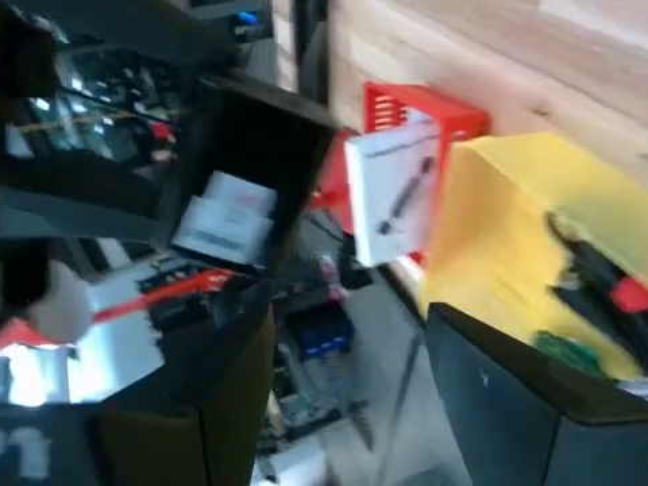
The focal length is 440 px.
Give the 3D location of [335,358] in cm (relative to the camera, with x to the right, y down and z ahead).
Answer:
(10.1, 104.2, 394.5)

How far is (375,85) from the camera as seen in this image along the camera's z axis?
373mm

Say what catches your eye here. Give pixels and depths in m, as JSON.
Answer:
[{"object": "white carded package", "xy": [394, 191], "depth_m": 0.369}]

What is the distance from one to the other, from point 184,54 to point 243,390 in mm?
68

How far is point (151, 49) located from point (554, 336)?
13.75 inches

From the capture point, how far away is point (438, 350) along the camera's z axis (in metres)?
0.10

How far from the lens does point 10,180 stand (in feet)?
0.37

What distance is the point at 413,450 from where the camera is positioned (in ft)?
10.43

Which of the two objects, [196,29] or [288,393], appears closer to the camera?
[196,29]

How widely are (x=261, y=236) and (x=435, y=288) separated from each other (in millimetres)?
332

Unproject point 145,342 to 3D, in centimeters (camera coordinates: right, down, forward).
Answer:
(-174.6, 96.8, 420.2)

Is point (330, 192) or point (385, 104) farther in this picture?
point (330, 192)

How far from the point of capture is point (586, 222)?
22.9cm

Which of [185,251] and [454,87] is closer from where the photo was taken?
[185,251]

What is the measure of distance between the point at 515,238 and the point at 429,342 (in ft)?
0.96

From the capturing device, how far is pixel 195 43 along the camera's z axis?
9.0cm

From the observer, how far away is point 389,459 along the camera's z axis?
3807mm

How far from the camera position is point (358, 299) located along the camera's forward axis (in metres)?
3.31
